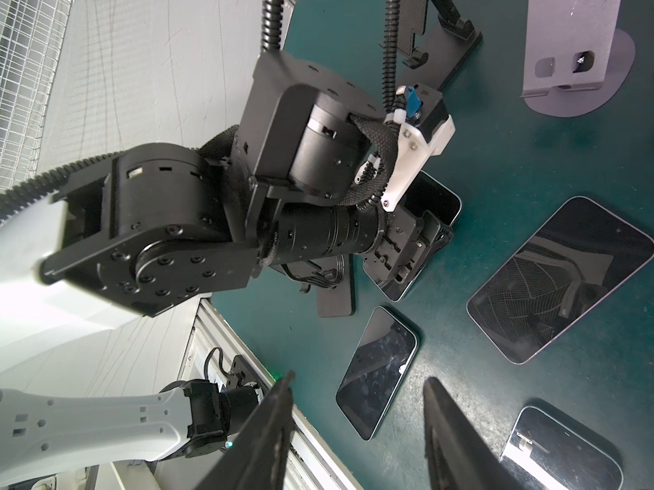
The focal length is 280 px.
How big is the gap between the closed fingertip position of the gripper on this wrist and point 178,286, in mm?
112

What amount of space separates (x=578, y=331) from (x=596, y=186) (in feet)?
0.400

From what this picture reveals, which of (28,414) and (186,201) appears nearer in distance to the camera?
(186,201)

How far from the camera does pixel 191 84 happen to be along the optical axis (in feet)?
1.947

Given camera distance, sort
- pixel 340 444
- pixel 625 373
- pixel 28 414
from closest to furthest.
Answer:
pixel 625 373
pixel 28 414
pixel 340 444

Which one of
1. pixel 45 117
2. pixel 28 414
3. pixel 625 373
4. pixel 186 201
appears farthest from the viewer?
pixel 45 117

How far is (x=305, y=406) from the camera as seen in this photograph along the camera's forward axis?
1.432 feet

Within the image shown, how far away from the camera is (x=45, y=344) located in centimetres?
16.5

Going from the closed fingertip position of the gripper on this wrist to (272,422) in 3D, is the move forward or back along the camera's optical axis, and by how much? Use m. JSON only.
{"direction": "back", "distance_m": 0.018}

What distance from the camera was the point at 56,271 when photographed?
134 millimetres

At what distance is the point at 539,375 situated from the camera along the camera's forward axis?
0.235 m

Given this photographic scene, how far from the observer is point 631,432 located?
0.190m

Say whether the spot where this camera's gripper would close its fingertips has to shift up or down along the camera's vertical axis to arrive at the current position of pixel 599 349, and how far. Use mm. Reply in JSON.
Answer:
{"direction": "down", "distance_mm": 34}

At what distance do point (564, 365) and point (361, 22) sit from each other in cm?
55.1

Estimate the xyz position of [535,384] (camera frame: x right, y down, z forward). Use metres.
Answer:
(0.190, 0.120, 0.236)

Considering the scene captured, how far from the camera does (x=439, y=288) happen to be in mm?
311

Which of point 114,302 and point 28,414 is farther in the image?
point 28,414

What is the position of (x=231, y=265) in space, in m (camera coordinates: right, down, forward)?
(-0.053, 0.010, 0.163)

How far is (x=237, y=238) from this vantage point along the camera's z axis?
6.40 inches

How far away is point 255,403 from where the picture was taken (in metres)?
0.478

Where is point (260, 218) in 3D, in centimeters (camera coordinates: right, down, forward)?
(-3.9, -1.6, 17.2)

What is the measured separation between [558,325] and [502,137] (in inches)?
7.40

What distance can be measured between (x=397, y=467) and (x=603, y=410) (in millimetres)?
216

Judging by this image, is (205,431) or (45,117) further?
(45,117)

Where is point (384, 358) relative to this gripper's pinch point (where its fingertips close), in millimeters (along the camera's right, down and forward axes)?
(65, 87, 252)

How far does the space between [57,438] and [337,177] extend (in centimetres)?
33.2

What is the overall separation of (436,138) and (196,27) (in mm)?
601
